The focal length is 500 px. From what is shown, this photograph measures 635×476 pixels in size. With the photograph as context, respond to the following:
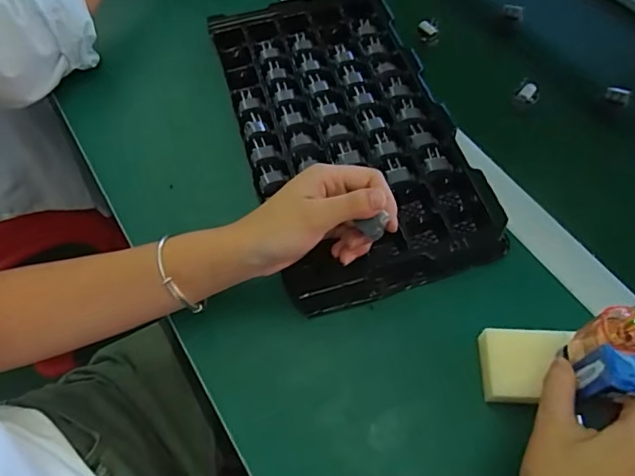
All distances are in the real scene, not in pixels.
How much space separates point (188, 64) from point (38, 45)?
22.0 centimetres

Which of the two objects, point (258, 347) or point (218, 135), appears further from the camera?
point (218, 135)

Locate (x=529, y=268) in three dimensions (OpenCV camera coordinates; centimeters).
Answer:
(18.4, 2.7, 43.6)

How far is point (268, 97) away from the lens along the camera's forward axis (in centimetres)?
50.9

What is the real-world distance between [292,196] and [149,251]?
0.388 ft

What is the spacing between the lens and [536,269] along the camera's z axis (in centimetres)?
43.6

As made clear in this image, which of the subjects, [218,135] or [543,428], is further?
[218,135]

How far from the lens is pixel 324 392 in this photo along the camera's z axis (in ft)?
1.298

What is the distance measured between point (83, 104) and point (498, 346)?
610 mm

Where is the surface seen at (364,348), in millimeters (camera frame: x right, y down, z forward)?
(38, 90, 409)

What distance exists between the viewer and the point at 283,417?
38.8 cm

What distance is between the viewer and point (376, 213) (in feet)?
1.143

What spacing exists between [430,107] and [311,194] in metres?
0.197

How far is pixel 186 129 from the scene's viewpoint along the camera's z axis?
2.444ft

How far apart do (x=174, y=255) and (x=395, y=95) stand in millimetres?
273

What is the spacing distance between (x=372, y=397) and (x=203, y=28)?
522mm

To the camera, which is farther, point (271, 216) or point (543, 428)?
point (271, 216)

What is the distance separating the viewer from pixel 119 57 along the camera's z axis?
0.653 meters

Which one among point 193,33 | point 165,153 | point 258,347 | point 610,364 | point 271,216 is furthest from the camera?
point 165,153

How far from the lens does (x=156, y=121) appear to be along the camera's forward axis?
0.725 m

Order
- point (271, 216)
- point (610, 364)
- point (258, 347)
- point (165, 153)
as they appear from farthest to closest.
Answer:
point (165, 153), point (258, 347), point (271, 216), point (610, 364)

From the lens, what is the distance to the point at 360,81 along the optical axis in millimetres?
512

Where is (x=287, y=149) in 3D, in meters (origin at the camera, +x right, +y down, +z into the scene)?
(-0.029, -0.085, 0.475)
